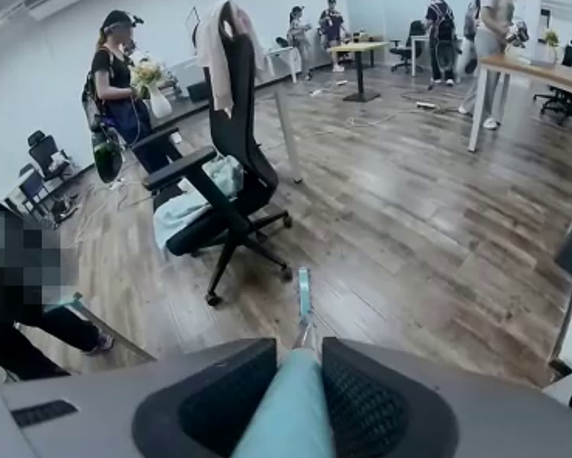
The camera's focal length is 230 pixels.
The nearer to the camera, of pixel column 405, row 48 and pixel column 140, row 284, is pixel column 140, row 284.
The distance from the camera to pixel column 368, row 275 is 1.06 m.
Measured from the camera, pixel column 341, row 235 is 1.28 m away.
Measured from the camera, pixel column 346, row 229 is 1.30 m away.
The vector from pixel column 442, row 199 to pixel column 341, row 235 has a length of 0.70 m.
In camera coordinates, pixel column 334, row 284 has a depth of 1.07 m.
